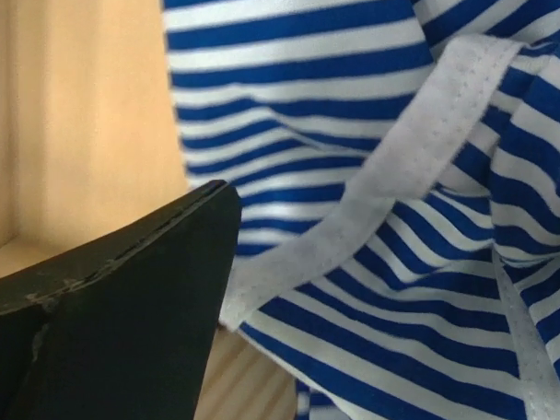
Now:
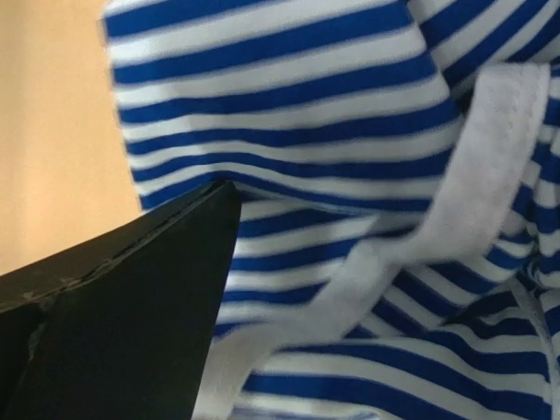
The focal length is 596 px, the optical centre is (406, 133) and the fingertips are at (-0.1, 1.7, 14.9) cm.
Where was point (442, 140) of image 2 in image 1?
[408, 84]
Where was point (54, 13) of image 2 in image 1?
out of view
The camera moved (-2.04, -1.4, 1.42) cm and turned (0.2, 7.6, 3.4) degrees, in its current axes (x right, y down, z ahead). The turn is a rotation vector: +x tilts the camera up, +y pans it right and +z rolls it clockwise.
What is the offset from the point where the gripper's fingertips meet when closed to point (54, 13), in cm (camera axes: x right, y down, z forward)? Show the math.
Match in image 1: out of view, so can't triangulate
Depth ≈ 14.6 cm
Right of the camera = (x − centre x) × depth / focal length = (54 − 406) × 14.6 / 596 = -8.6 cm
Down from the camera = (y − centre y) × depth / focal length = (13 − 133) × 14.6 / 596 = -2.9 cm
From the fingertips = (right, down, depth) − fingertips = (-8.6, -2.9, 14.6) − (-0.1, 1.7, 14.9) = (-8.5, -4.6, -0.3) cm
Would the fingertips close on that exact spot? no
